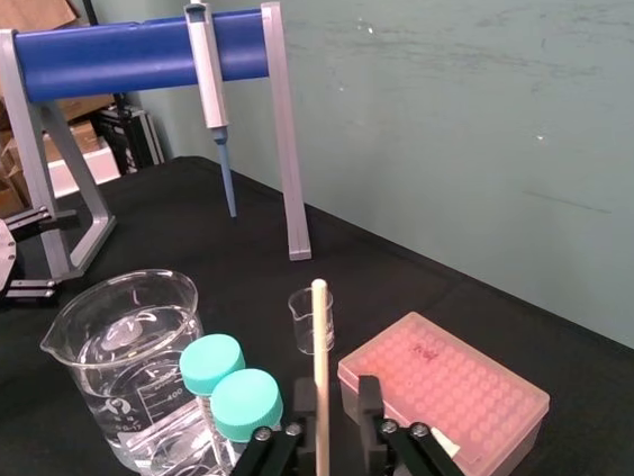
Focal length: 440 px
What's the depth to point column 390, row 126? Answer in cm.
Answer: 83.3 cm
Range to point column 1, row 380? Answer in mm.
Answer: 404 mm
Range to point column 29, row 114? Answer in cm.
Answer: 45.9 cm
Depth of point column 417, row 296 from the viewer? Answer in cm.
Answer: 45.8 cm
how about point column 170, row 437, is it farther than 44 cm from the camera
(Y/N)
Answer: N
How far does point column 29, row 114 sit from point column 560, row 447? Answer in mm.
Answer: 568 mm
